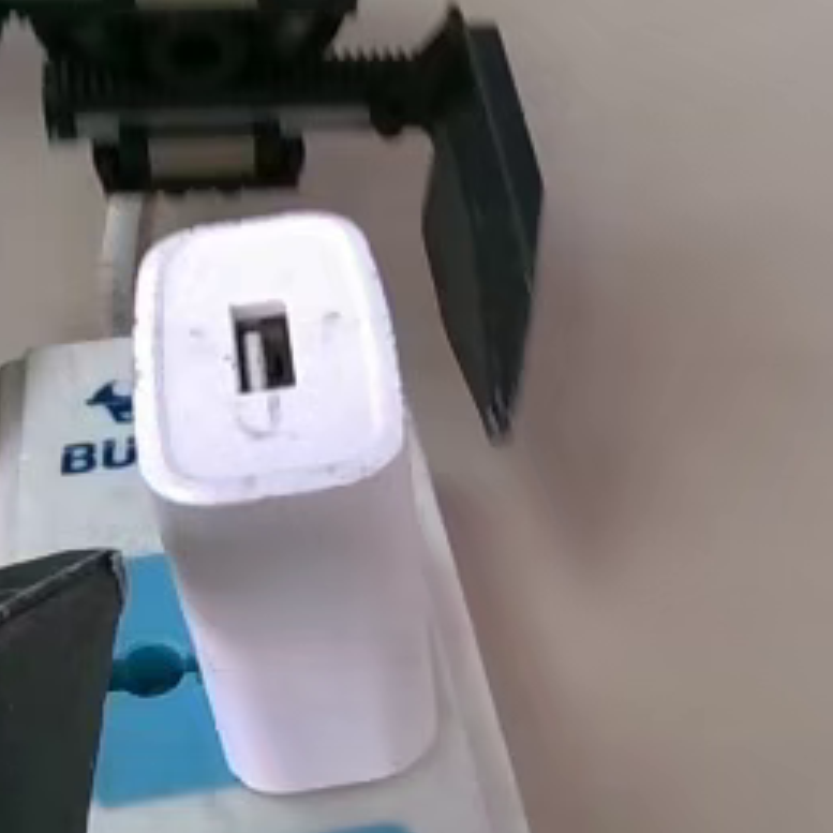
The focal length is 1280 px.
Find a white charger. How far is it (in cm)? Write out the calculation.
Position in the image: (268, 368)
Endpoints: (241, 224), (322, 787)
Size in pixels = √((322 - 241)² + (787 - 224)²) = 569 px
True size ≈ 6.2 cm
Depth = focal length · true size / size in pixels = 1280 · 6.2 / 569 = 13.9 cm
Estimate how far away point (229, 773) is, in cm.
13.9
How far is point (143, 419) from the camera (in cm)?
12.0
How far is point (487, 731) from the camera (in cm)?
14.4
